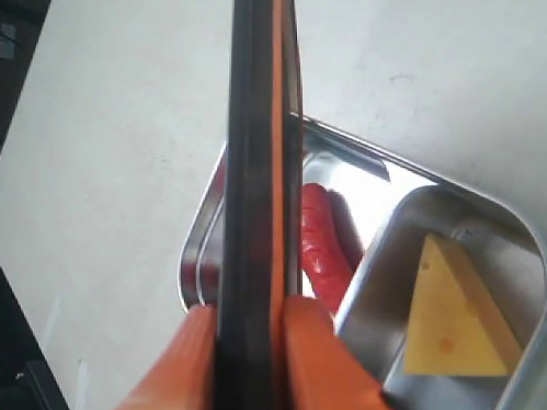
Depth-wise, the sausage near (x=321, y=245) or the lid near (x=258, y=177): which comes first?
the lid
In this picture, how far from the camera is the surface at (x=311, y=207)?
345 millimetres
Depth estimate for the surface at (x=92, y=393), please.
535 millimetres
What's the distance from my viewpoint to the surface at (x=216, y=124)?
472 millimetres
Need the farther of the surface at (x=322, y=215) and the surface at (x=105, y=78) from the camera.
the surface at (x=105, y=78)
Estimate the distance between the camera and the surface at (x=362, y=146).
279 millimetres
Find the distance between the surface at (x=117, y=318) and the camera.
529 millimetres
